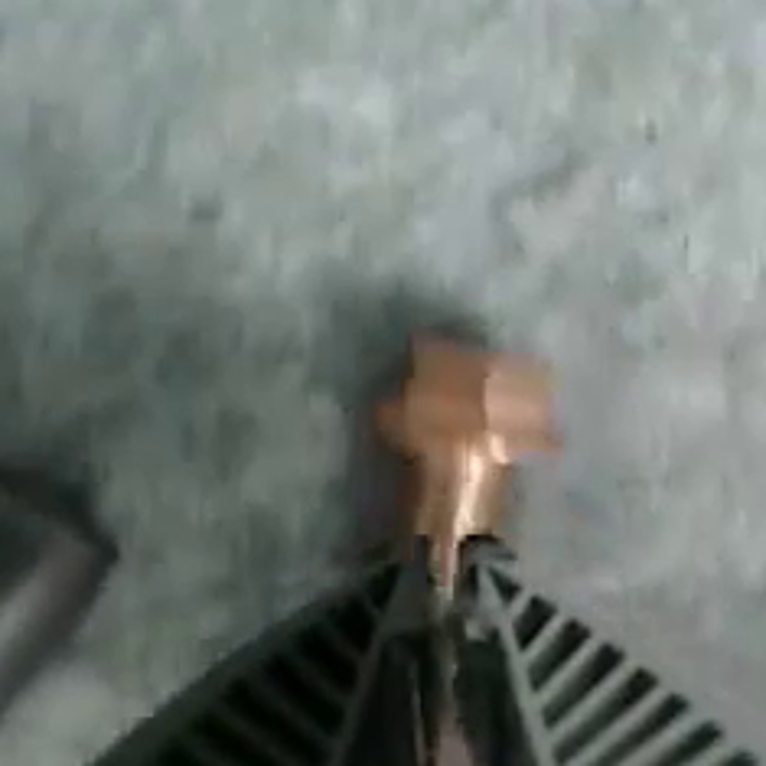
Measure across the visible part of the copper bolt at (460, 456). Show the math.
Physical size ≈ 1.4 cm
Edges: (386, 403), (503, 487)
Size in pixels = √((503 - 386)² + (487 - 403)²) = 144 px
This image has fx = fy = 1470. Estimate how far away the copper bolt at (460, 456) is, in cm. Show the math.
Depth = focal length × physical size / size in pixels = 1470 × 1.4 / 144 = 14.3 cm
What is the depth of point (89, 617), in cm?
14.2
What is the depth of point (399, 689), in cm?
11.5
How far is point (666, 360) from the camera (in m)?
0.150
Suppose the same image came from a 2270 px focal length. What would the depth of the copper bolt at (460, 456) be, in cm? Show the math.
Depth = focal length × physical size / size in pixels = 2270 × 1.4 / 144 = 22.1 cm
